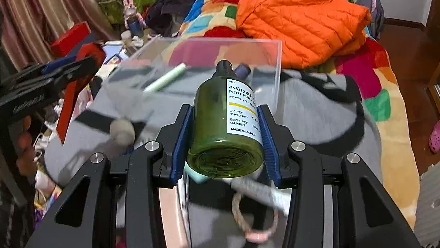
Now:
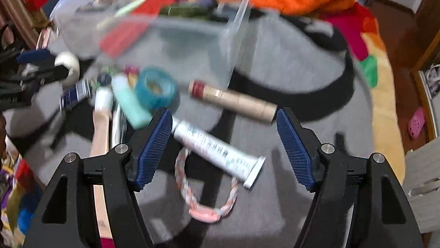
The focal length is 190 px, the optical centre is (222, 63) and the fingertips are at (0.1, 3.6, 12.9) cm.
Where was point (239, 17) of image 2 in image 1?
[276, 91]
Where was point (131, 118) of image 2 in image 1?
[193, 177]
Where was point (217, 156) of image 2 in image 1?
[263, 197]
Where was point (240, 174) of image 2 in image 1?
[280, 207]
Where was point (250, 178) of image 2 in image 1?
[287, 209]
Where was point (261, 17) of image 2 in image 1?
[286, 81]
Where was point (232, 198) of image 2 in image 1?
[275, 223]
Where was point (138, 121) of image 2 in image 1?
[200, 179]
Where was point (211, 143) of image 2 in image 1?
[258, 188]
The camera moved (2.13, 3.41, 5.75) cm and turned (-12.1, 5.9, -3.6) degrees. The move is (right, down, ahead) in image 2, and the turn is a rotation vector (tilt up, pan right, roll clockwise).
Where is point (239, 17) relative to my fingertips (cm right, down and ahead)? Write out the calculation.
In image 1: (276, 91)
Lens distortion: too large to triangulate
Depth ~ 14.7 cm
Right of the camera ~ 1.4 cm
Down from the camera ~ -3.7 cm
From the fingertips = (right, down, depth) - fingertips = (1.4, -3.7, 14.7) - (0.1, 3.6, 12.9) = (1.3, -7.3, 1.8) cm
Would the fingertips close on that exact spot? no
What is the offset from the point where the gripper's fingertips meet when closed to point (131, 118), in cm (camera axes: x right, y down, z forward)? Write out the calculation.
In image 1: (193, 177)
Lens distortion: too large to triangulate
Depth ~ 15.3 cm
Right of the camera ~ -8.3 cm
Down from the camera ~ 5.0 cm
From the fingertips = (right, down, depth) - fingertips = (-8.3, 5.0, 15.3) - (0.1, 3.6, 12.9) = (-8.4, 1.4, 2.4) cm
Would the fingertips close on that exact spot? no
